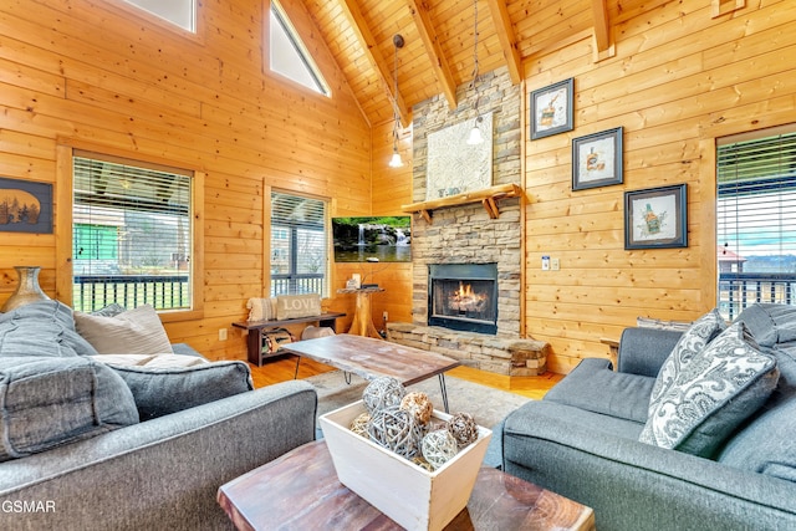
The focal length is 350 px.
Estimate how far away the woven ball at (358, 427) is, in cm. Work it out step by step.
Edge pixels: (365, 412), (365, 438)
True size ≈ 6.0 cm
Apparent size = 438 - 412 = 26 px
Depth = focal length × true size / apparent size = 350 × 6.0 / 26 = 80.8 cm
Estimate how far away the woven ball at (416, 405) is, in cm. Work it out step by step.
Edge pixels: (403, 396), (431, 418)
True size ≈ 8.4 cm
Apparent size = √((431 - 403)² + (418 - 396)²) = 36 px
Depth = focal length × true size / apparent size = 350 × 8.4 / 36 = 81.7 cm
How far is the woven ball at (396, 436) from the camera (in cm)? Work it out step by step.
Edge pixels: (368, 422), (420, 447)
True size ≈ 12.5 cm
Apparent size = √((420 - 368)² + (447 - 422)²) = 58 px
Depth = focal length × true size / apparent size = 350 × 12.5 / 58 = 75.4 cm
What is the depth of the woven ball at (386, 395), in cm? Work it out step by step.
Edge pixels: (362, 394), (405, 394)
True size ≈ 10.7 cm
Apparent size = 405 - 362 = 43 px
Depth = focal length × true size / apparent size = 350 × 10.7 / 43 = 87.1 cm
